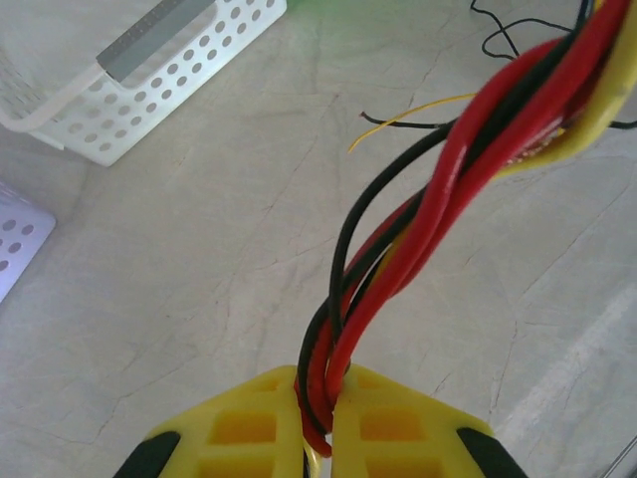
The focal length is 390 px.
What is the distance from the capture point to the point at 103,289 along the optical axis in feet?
0.923

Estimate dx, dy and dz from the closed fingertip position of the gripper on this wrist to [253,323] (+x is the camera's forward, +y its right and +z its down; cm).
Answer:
(16.9, -4.1, 2.0)

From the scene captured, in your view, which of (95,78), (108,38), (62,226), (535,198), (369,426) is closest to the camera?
(369,426)

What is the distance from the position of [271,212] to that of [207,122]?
0.089 meters

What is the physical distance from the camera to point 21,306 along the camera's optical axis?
0.287 m

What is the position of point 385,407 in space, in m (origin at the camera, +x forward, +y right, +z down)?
(0.071, 0.013, 0.031)

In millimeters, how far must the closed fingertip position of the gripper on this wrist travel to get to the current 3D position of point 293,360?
166

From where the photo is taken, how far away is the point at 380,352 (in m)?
0.247

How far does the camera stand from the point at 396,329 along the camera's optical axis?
9.80 inches

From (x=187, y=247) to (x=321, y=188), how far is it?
104 mm

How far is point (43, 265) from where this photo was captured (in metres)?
0.292

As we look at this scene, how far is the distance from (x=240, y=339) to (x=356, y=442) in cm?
21.1

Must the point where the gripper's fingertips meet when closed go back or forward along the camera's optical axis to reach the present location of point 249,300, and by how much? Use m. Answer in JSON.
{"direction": "forward", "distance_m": 0.173}

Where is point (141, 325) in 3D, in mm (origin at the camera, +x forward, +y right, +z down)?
(272, -120, 59)

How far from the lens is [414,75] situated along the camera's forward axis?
28.3 cm

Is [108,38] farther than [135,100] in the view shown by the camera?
Yes

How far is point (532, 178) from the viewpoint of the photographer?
257mm

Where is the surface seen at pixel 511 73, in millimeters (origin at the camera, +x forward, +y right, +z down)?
(52, 27, -22)

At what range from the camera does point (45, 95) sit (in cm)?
31.6

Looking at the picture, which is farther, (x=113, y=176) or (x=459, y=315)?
(x=113, y=176)

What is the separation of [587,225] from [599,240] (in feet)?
0.037

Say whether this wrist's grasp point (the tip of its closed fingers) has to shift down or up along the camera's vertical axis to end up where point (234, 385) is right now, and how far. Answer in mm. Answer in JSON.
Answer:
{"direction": "down", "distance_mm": 60}

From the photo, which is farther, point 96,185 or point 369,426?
point 96,185

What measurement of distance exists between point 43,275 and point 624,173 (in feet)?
1.348

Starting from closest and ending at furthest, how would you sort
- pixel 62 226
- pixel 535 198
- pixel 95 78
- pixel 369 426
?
1. pixel 369 426
2. pixel 95 78
3. pixel 535 198
4. pixel 62 226

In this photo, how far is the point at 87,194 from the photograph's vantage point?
29.9cm

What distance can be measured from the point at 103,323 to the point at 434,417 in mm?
271
